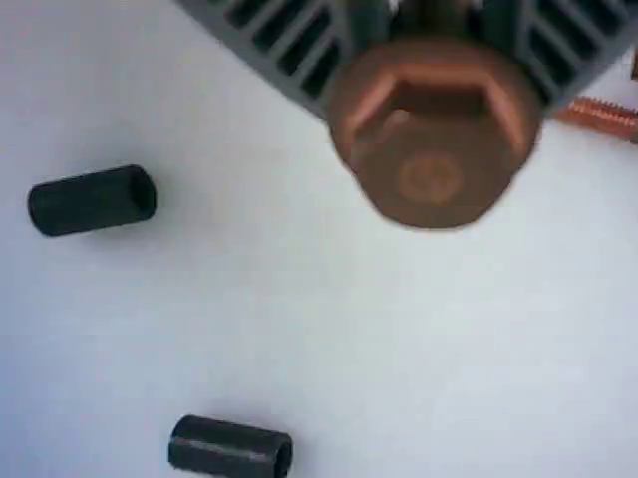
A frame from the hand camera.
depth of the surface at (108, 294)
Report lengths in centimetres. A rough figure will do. ~26 centimetres.
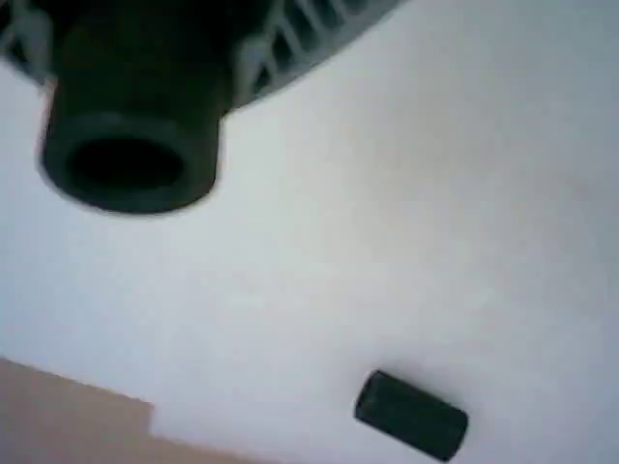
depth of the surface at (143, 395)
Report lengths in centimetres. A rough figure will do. ~24 centimetres.
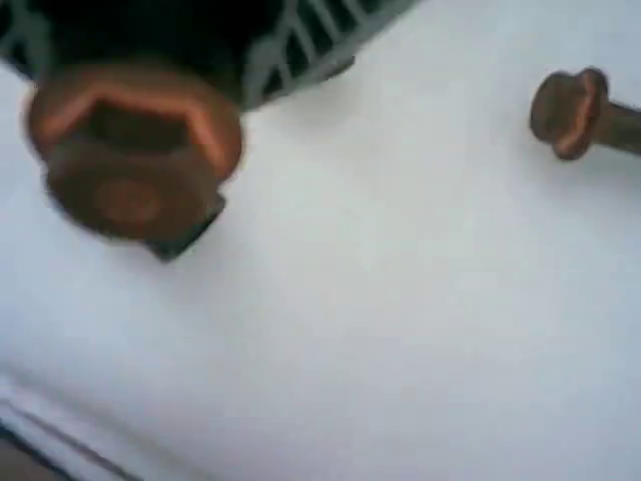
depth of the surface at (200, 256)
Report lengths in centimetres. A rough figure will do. ~22 centimetres.
